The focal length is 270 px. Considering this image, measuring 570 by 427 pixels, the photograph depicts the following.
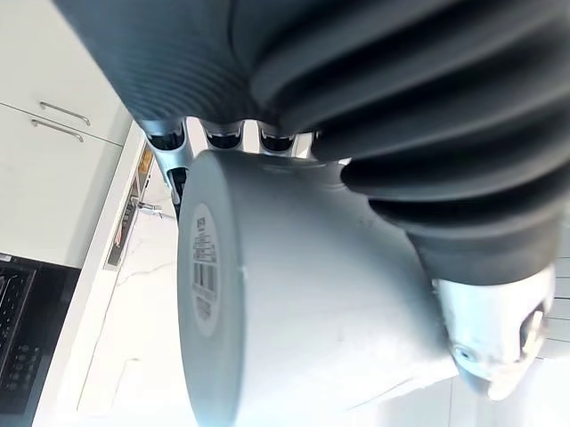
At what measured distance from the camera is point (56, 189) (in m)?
0.73

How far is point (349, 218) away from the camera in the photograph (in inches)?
3.20

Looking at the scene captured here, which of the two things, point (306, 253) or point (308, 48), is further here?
point (306, 253)

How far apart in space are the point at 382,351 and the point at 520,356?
0.04 m

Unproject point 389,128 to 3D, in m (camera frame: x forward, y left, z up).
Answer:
(0.053, -0.019, 0.018)

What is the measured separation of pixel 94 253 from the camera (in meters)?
0.73

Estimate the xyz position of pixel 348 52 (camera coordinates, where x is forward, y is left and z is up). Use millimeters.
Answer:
(47, -10, 29)

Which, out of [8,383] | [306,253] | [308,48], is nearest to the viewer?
[308,48]

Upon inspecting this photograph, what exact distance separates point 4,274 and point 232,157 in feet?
3.11

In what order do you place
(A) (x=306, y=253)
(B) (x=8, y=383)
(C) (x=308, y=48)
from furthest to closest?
(B) (x=8, y=383) → (A) (x=306, y=253) → (C) (x=308, y=48)

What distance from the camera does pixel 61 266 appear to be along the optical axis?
0.72m

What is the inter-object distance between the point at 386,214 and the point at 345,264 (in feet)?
0.06

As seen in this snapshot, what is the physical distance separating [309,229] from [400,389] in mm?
57

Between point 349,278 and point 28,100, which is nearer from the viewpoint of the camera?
point 349,278

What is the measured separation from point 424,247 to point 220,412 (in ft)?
0.23

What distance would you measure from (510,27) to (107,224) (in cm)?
89.0

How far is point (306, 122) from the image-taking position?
0.06 metres

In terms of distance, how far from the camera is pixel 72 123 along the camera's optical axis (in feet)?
2.49

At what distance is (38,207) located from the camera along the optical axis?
71.7cm

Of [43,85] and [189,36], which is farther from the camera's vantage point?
[43,85]

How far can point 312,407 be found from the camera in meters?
0.07

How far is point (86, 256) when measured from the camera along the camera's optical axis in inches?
28.72

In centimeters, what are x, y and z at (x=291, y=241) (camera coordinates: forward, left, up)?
(7.2, 0.0, -0.5)
